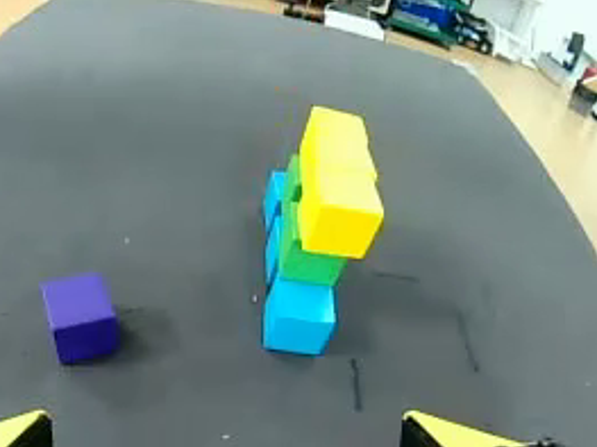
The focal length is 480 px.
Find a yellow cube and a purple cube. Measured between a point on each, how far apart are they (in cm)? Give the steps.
Yellow cube: at (343, 212), depth ≈ 20.5 cm
Purple cube: at (80, 311), depth ≈ 21.0 cm
Difference across the image ≈ 12.6 cm
Depth difference = 21.0 − 20.5 = 0.5 cm
Distance = √(difference across the image² + depth difference²) = √(12.6² + 0.5²) = 12.6 cm
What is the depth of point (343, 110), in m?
0.474
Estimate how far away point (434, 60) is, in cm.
69.5
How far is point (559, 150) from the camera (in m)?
2.566
